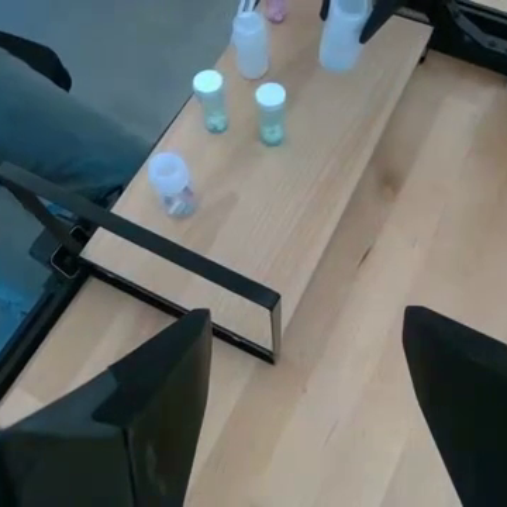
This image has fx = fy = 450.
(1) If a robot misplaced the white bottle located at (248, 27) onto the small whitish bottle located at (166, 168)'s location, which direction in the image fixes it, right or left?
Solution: right
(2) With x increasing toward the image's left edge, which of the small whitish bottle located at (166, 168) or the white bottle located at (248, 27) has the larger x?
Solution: the small whitish bottle
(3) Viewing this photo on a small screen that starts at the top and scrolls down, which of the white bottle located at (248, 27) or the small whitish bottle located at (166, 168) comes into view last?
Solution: the small whitish bottle
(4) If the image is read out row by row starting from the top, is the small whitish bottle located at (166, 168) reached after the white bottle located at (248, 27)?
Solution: yes
